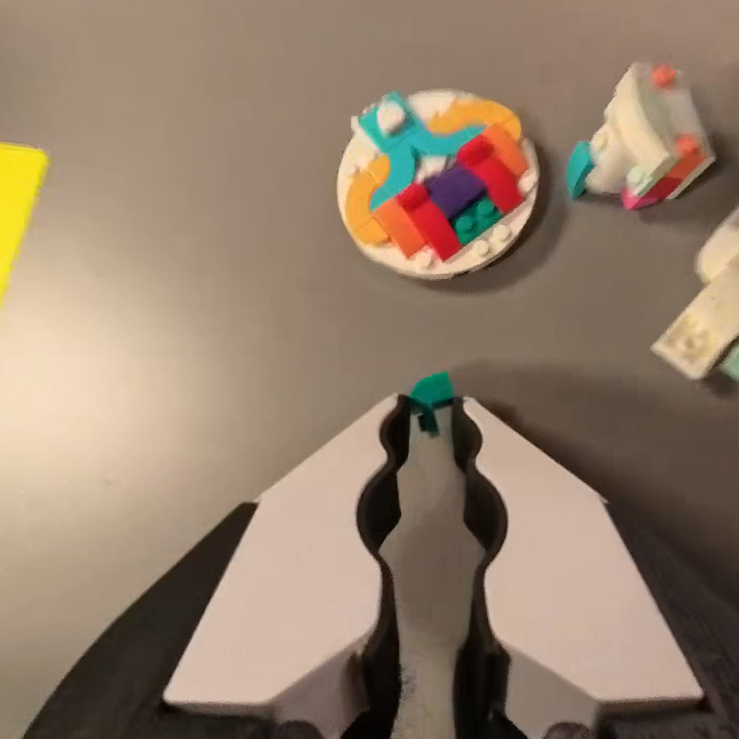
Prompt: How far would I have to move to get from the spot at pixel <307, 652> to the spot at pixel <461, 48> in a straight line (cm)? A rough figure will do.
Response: ~21 cm

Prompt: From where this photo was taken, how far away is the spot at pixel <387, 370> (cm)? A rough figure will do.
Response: ~17 cm

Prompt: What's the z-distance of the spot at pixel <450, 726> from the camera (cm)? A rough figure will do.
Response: ~13 cm

